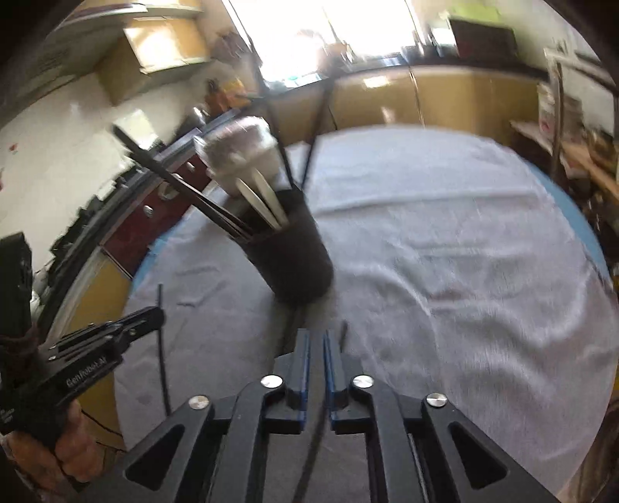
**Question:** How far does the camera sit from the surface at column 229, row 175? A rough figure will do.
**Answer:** That's 440 millimetres.

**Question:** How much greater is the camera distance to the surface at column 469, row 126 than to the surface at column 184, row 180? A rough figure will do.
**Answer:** Roughly 171 millimetres farther from the camera.

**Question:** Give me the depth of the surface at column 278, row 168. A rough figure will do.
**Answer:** 502 millimetres, roughly.

